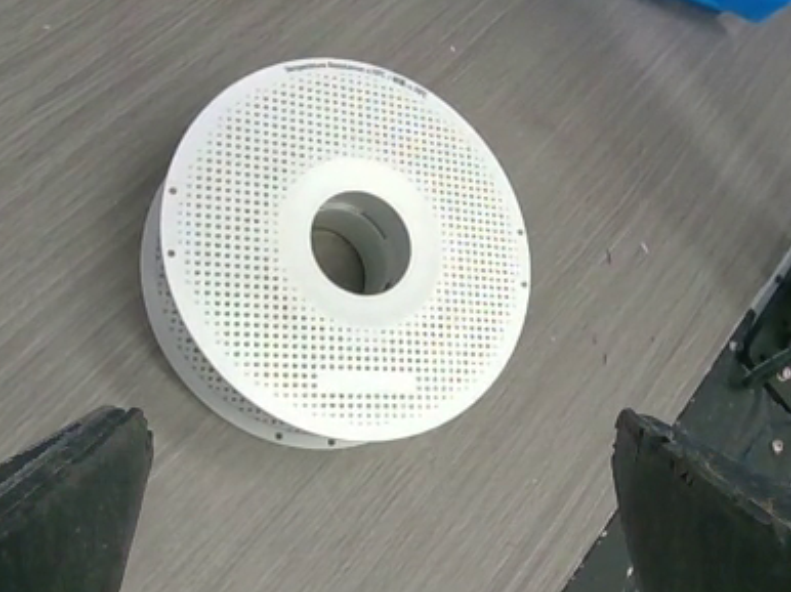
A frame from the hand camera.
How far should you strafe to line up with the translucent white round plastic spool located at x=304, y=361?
Just about 38 millimetres left.

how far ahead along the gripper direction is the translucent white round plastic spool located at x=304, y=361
I'd say 148 millimetres.

